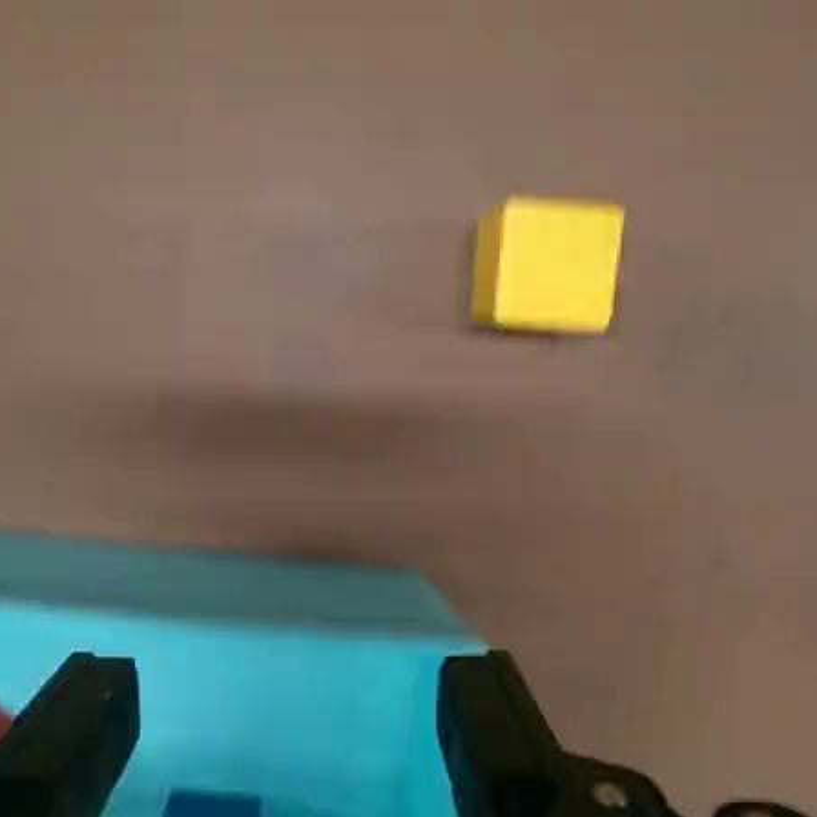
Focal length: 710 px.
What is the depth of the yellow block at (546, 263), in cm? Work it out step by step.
True size ≈ 5.2 cm
Endpoints: (542, 331), (551, 200)
Apparent size = sqrt((551 - 542)^2 + (331 - 200)^2) = 131 px
Depth = focal length * true size / apparent size = 710 * 5.2 / 131 = 28.2 cm
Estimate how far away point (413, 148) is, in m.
0.322
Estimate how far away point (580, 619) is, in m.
0.365
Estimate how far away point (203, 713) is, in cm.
36.4
